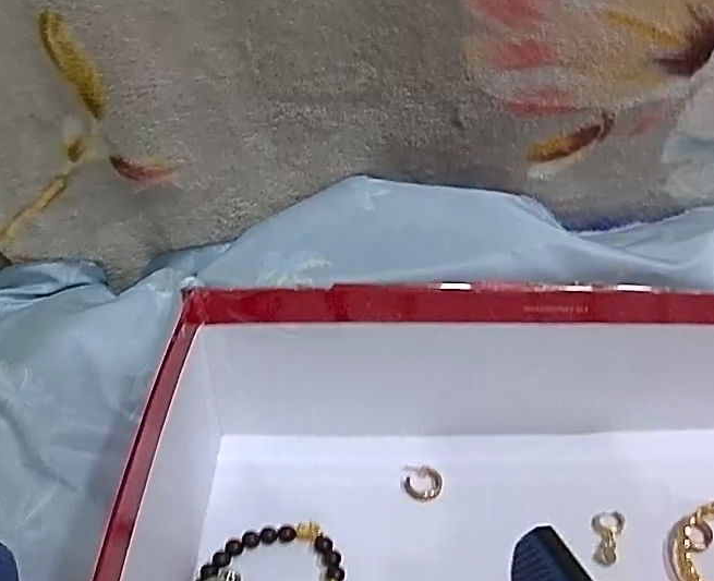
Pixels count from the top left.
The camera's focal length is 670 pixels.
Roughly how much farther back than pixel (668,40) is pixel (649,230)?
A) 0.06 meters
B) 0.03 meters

A

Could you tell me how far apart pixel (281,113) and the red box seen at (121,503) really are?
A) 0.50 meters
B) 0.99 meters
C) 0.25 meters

C

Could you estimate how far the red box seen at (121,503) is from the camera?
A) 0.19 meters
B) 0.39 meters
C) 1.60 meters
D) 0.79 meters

A

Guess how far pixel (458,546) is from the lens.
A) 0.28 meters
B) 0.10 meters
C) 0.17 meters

A

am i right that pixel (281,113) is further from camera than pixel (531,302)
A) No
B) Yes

B

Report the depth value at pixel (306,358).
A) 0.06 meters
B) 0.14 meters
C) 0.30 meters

C

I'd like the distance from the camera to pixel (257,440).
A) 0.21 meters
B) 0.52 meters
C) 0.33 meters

C

